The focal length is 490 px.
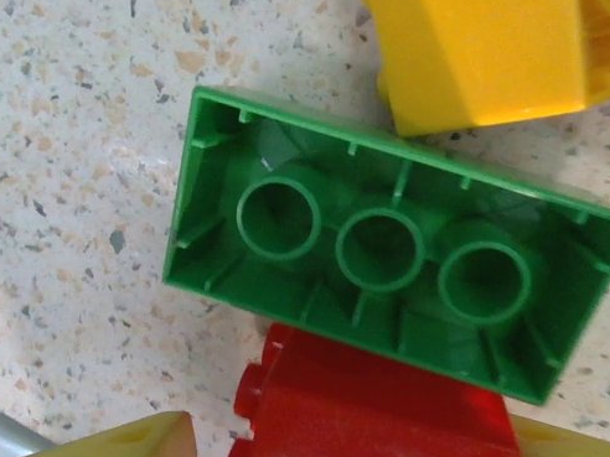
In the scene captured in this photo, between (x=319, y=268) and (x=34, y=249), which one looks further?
(x=34, y=249)

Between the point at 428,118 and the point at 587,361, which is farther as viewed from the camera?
the point at 587,361

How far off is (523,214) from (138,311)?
8.2cm

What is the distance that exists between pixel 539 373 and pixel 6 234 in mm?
112

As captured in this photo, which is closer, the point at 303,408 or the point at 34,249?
the point at 303,408

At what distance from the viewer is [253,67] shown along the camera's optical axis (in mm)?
90

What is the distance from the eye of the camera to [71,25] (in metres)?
0.095

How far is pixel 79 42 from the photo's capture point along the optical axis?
0.095 m

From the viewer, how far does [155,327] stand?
0.109m

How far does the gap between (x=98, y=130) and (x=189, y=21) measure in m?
0.029

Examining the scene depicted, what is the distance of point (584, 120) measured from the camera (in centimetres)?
8.1

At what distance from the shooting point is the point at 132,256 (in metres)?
0.105

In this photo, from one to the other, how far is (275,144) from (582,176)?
0.054 m

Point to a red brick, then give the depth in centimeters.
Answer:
(371, 451), 6.9 centimeters

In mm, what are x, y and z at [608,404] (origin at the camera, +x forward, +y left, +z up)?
(93, -61, -35)

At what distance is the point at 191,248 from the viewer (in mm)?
80

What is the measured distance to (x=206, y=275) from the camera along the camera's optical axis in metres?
0.081

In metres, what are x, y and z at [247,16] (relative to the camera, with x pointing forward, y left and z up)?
(0.088, 0.010, 0.037)
